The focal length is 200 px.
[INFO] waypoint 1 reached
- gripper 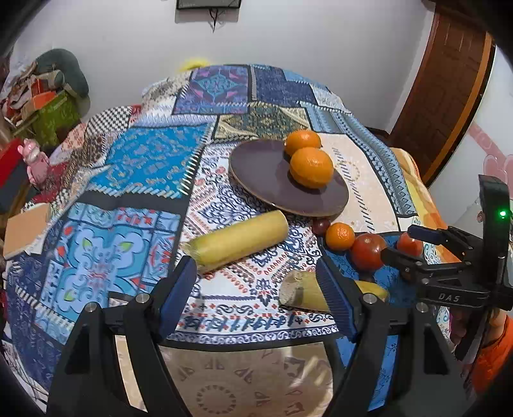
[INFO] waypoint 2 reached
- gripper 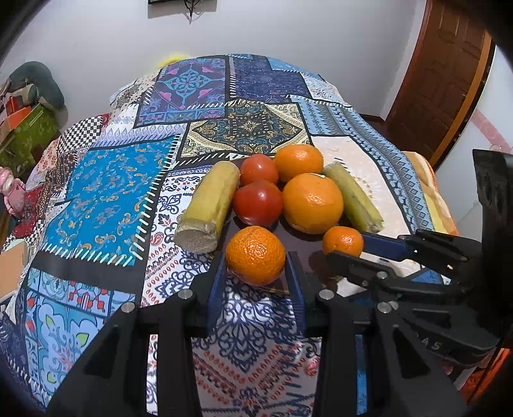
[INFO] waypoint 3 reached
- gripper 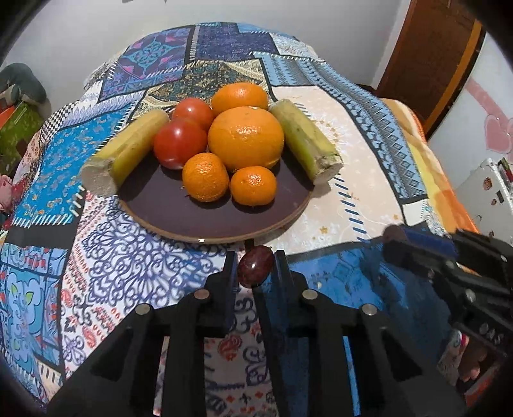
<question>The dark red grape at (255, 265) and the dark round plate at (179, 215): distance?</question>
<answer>7.0cm.</answer>
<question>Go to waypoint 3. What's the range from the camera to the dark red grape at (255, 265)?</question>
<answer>11.4cm.</answer>
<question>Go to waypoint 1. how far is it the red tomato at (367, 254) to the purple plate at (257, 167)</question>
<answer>20.4cm.</answer>
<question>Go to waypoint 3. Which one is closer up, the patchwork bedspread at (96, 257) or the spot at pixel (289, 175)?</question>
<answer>The patchwork bedspread at (96, 257).</answer>
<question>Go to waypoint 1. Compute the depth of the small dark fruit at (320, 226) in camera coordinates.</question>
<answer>23.9cm.</answer>
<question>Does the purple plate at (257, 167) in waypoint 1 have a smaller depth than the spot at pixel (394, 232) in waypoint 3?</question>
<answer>Nope.</answer>
